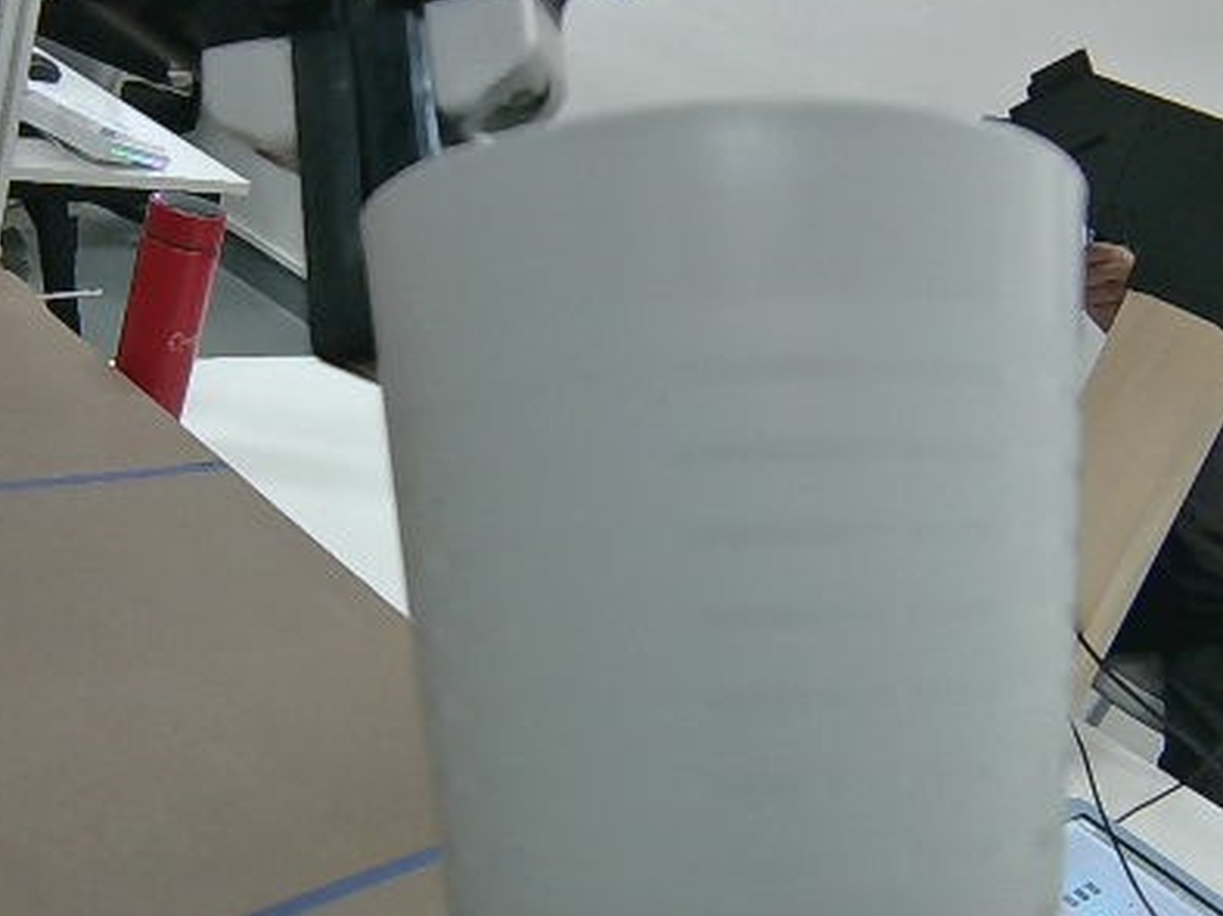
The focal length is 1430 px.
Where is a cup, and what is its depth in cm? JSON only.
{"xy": [731, 367], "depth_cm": 11.8}
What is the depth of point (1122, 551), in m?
1.256
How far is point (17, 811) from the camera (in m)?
0.670
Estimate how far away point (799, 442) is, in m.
0.118
